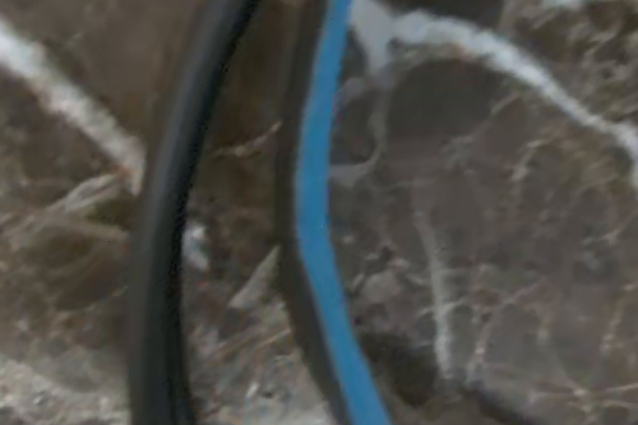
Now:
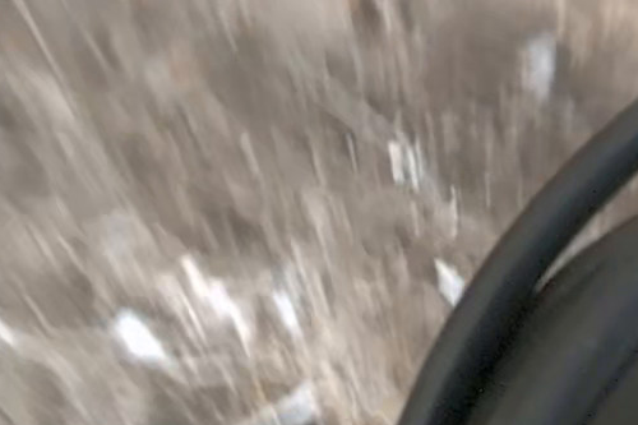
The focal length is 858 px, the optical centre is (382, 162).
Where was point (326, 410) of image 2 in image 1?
out of view
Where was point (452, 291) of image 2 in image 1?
out of view
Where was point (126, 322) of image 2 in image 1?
out of view
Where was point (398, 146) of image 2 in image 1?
out of view
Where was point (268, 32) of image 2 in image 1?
out of view
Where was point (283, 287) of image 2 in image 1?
out of view
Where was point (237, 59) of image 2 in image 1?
out of view
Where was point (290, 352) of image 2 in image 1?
out of view
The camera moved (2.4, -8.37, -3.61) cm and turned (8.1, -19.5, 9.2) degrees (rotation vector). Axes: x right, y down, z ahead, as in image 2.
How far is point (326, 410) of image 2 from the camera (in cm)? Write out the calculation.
Same point in image 1: out of view, so can't triangulate
Estimated depth ≈ 18.3 cm
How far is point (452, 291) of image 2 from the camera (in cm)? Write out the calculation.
Same point in image 1: out of view, so can't triangulate
Estimated depth ≈ 18.5 cm
